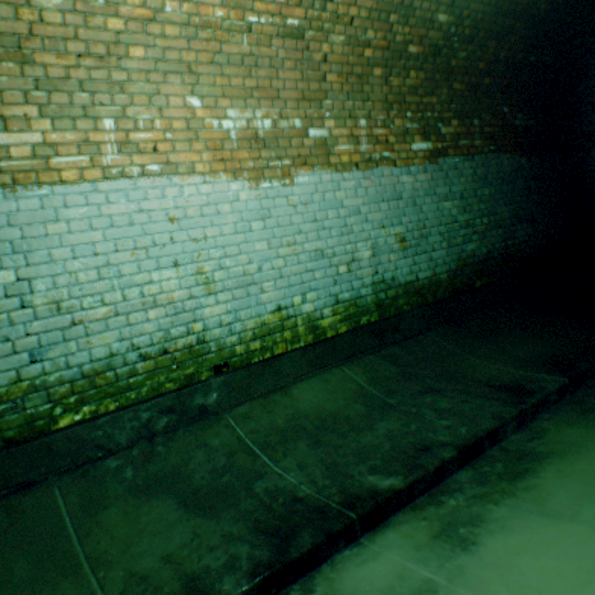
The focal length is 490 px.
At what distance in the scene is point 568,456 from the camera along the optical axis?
3.44m

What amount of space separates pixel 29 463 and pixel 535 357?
4.41 m

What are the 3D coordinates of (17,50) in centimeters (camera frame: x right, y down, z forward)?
(-191, -168, 292)

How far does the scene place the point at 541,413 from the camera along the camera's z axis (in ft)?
13.6

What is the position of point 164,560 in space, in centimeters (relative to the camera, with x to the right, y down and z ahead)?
(-70, 132, 262)

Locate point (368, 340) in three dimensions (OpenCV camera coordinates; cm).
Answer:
(66, 39, 496)

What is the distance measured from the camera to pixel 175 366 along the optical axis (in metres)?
3.77

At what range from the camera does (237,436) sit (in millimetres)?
3625

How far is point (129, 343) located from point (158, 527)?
1246mm

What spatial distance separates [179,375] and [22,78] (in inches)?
96.3

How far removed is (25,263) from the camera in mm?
3074

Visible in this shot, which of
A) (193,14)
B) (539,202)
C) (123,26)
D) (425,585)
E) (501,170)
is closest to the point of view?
(425,585)

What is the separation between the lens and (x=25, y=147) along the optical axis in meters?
3.04

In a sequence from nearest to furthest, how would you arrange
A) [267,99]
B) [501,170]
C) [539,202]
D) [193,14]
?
1. [193,14]
2. [267,99]
3. [501,170]
4. [539,202]

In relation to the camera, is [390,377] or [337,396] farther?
[390,377]

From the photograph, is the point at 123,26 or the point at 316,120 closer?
the point at 123,26

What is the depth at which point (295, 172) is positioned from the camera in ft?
15.0

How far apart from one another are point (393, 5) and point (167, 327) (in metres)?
4.10

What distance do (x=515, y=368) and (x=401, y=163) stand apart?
2408mm

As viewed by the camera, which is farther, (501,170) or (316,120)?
(501,170)

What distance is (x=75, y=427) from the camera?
3.20 metres

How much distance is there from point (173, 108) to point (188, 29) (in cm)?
66

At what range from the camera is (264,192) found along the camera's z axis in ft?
14.2
